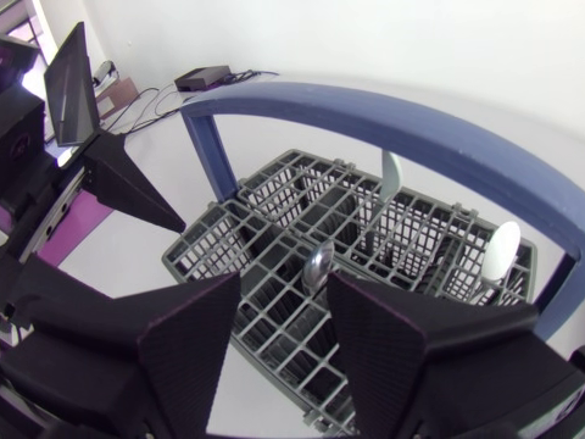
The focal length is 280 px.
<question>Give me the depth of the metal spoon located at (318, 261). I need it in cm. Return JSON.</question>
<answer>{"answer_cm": 13.4}</answer>
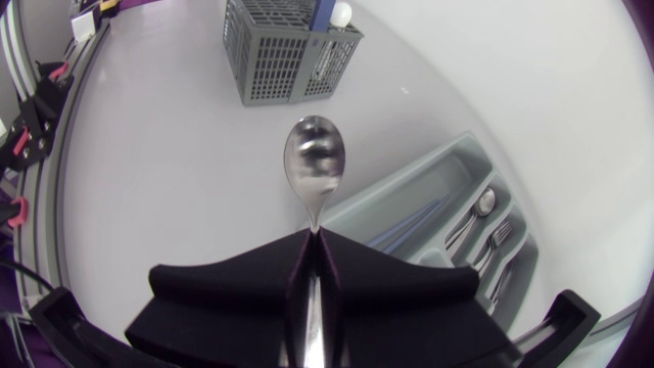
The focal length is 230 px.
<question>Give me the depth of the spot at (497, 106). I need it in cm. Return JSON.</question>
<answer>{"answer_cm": 48.9}</answer>
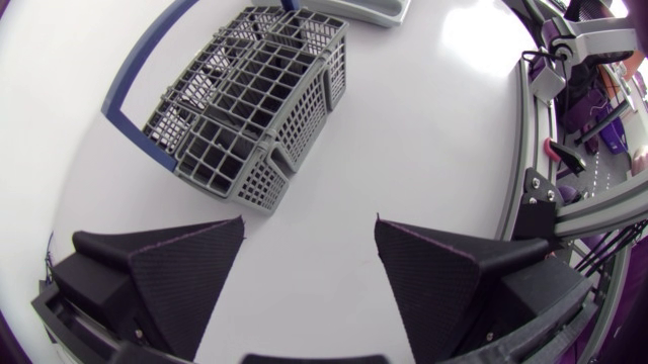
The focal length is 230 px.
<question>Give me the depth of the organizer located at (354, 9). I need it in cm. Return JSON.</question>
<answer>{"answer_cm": 33.9}</answer>
